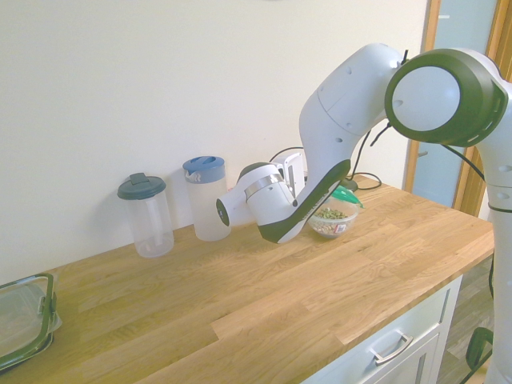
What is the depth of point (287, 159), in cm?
80.0
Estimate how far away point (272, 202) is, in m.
0.647
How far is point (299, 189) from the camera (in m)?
0.848
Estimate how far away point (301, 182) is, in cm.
84.7
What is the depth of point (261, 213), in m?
0.656
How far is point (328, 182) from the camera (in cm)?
53.7
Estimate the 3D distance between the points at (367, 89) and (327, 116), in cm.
6.8
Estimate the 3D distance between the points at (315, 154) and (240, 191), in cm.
22.0
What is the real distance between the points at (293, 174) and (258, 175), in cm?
18.7
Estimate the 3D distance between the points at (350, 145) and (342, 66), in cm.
12.3
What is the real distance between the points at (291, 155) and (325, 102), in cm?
34.3
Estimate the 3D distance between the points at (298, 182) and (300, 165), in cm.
4.5
